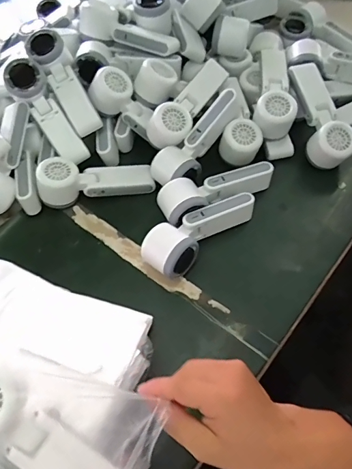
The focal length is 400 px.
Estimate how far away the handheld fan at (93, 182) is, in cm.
58.5
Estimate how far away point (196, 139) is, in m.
0.554
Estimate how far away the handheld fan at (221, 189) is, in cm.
56.7
